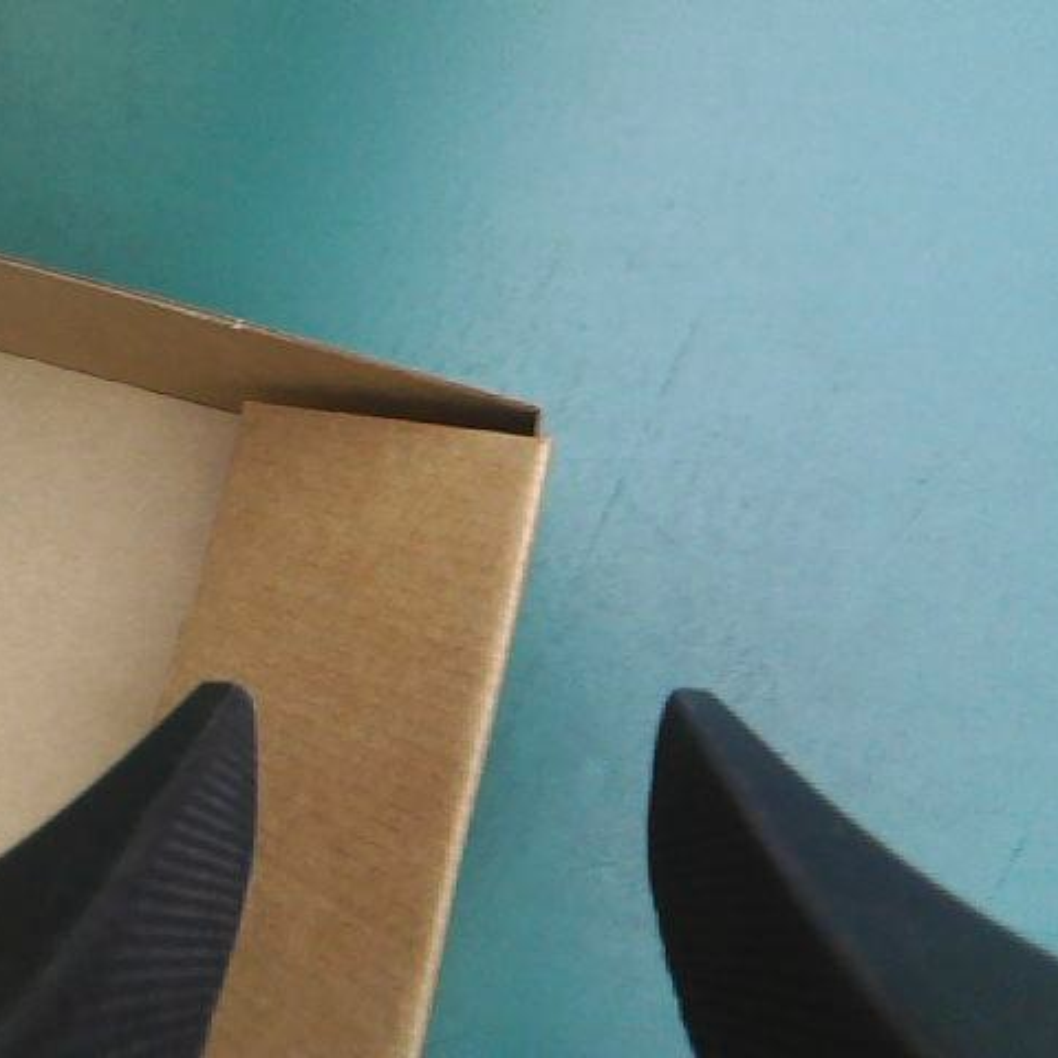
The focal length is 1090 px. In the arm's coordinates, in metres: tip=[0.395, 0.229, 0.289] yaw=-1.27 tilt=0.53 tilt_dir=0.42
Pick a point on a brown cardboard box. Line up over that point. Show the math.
Brown cardboard box: at (45, 501)
Going straight down, the gripper lands at: (477, 717)
Error right in the image: about -0.132 m
Error up in the image: about 0.054 m
Image right, in the arm's axes = (cos(yaw), sin(yaw)) = (cos(-1.27), sin(-1.27)) = (0.296, -0.955)
Image up, in the arm's axes = (-sin(yaw), cos(yaw)) = (0.955, 0.296)
Move = error right * image right + error up * image up = -0.132 * (0.296, -0.955) + 0.054 * (0.955, 0.296) = (0.012, 0.142) m
Goal = tip + move = (0.395, 0.229) + (0.012, 0.142) = (0.407, 0.371) m
Length of the move = sqrt(0.012^2 + 0.142^2) = 0.143 m
Lined up before the move (within 0.02 m)? 0.143 >= 0.02, so no
